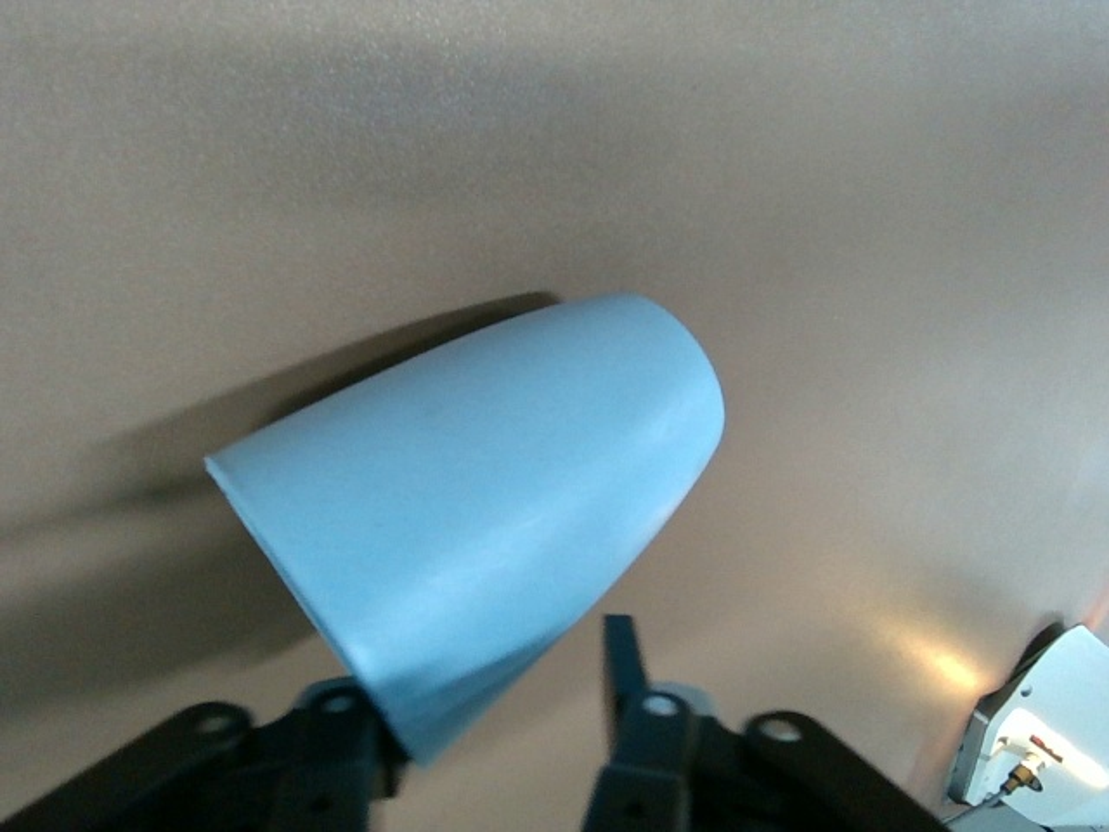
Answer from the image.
Find the depth of the light-blue cup at pixel column 447, row 510.
11.6 cm

What width must the gripper clear to close on the light-blue cup at pixel column 447, row 510?
6.3 cm

